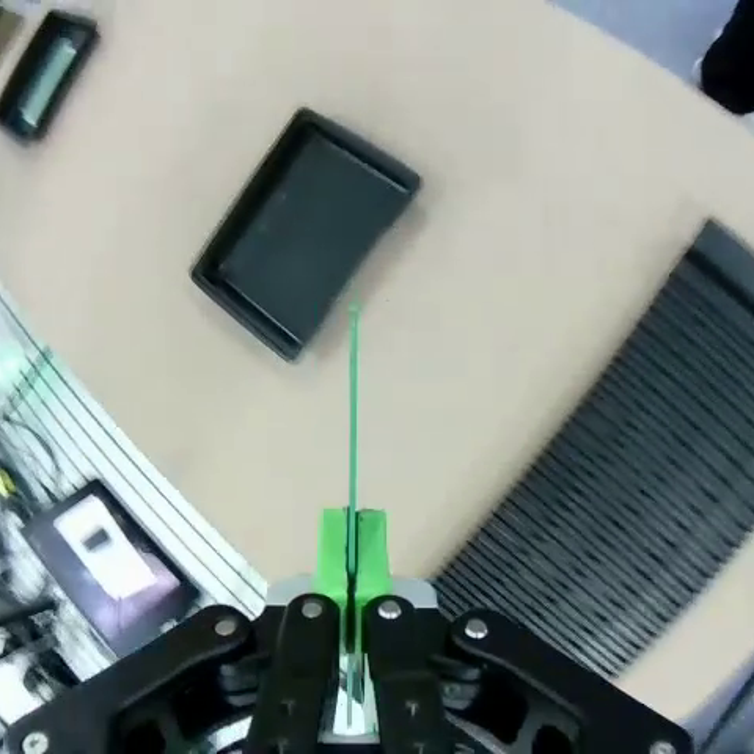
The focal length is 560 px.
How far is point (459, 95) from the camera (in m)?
0.438
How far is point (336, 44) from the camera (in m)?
0.477
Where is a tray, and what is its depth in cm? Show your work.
Pixel: (327, 192)
Endpoints: (239, 321), (363, 141)
Span in the image = √((363 - 239)² + (321 - 141)²) = 219 px
Real span ≈ 19.0 cm
Depth = focal length × real span / span in the image = 560 × 19.0 / 219 = 48.6 cm
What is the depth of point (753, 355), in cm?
34.2
